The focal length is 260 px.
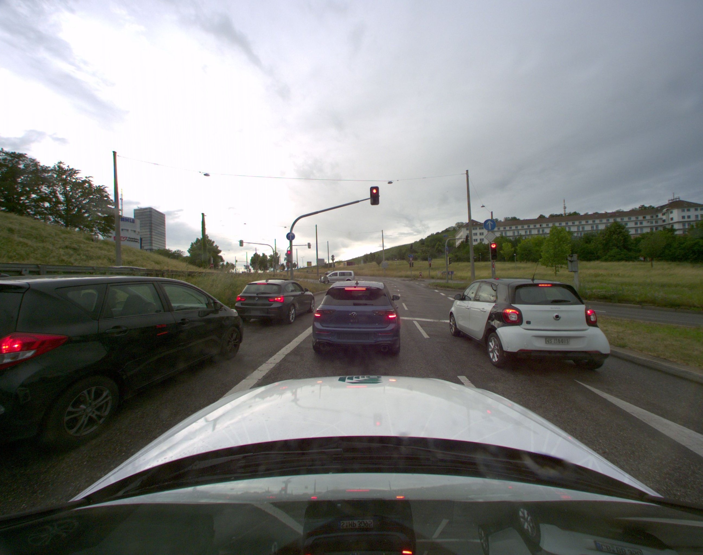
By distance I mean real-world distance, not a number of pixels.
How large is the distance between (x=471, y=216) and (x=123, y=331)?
29.3m

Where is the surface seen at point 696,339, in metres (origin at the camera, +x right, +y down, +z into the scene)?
(7.99, 1.48, 6.18)

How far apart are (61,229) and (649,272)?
74.9m

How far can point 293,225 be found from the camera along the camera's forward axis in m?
18.1

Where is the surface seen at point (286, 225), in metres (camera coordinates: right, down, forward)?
(-4.81, -3.41, 17.95)

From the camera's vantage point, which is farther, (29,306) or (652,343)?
(652,343)

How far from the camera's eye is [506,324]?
4365mm

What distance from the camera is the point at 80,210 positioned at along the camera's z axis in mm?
37558

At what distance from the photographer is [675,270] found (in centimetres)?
3559

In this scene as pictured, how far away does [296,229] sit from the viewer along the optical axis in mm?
18216

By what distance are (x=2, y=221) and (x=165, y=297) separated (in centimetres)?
3635

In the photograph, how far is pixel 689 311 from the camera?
12.6 meters

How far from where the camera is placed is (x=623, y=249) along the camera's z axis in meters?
69.8

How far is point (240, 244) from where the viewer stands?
40.9m

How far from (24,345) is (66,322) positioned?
30 cm

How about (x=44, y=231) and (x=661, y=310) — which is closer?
(x=661, y=310)

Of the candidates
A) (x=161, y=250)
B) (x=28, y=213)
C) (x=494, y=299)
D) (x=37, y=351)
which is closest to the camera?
(x=37, y=351)

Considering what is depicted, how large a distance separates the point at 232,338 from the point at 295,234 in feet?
45.8

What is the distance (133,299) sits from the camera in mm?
3445

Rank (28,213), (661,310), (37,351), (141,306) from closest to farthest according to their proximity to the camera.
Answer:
(37,351) < (141,306) < (661,310) < (28,213)

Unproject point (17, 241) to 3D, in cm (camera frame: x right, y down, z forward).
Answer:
(-2657, -268, 2061)

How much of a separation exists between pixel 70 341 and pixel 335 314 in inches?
130

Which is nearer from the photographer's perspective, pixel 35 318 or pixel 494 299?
pixel 35 318
